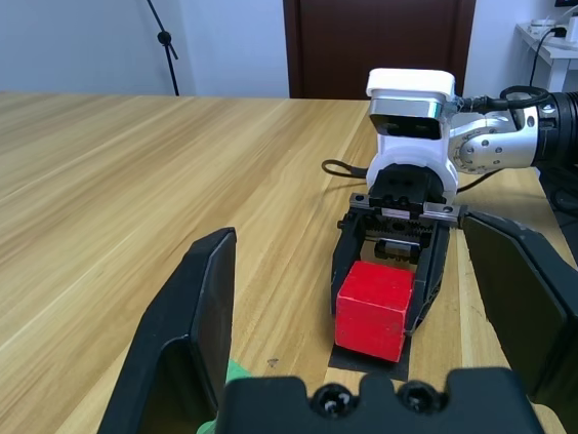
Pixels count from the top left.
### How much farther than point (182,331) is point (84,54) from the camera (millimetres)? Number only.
1388

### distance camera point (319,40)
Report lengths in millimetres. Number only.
2012

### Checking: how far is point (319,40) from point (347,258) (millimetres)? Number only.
1968

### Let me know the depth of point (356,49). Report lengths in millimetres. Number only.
1986

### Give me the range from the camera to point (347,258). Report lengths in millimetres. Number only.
267

